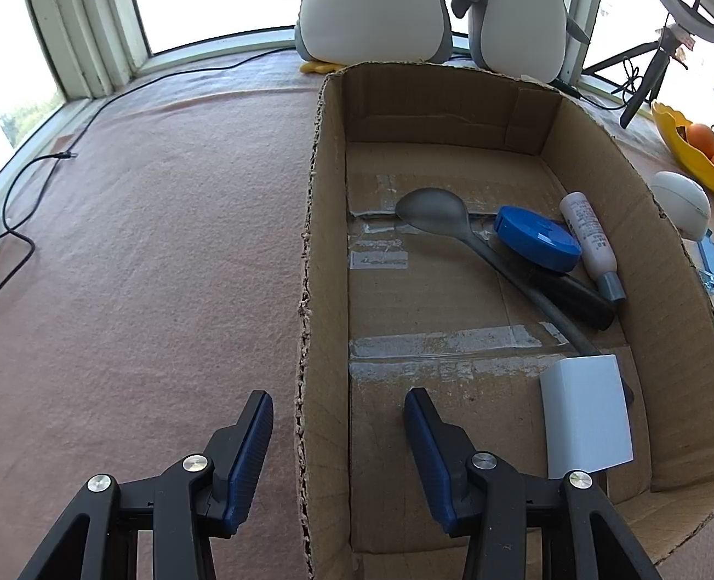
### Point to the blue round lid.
536,237

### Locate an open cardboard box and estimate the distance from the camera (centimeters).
590,128, 16 cm

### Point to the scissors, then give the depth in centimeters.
I can't find the scissors in this picture.

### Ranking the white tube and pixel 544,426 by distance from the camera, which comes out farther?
The white tube

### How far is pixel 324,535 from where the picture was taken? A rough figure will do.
7 cm

